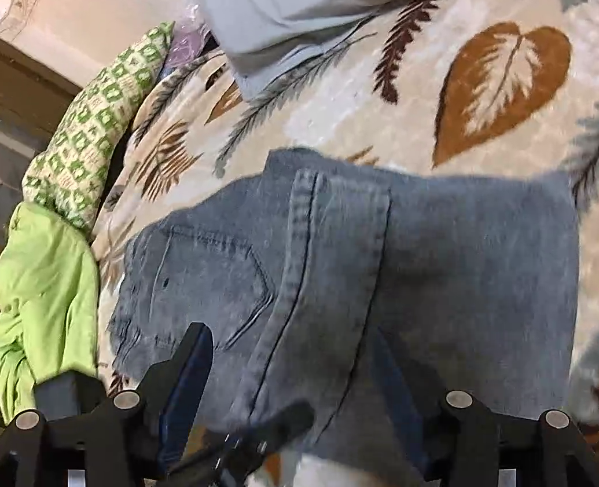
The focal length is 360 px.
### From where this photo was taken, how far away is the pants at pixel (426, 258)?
0.205 metres

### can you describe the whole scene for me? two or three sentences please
a pair of grey denim pants lies folded on a beige blanket with a brown and grey leaf print. on the left there's a bright green cloth next to a green and white patterned one, and some plain grey-blue fabric sits at the top. black gripper parts show along the bottom edge.

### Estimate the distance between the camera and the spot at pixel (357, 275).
0.224 metres

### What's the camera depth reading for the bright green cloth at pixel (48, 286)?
0.490 metres

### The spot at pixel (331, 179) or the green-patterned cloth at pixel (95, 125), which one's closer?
the spot at pixel (331, 179)

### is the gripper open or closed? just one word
open

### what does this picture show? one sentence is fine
it shows folded grey denim pants on a leaf-print blanket, with a black gripper reaching in from the bottom.

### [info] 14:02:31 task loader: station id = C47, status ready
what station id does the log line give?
the station id in the log is C47.

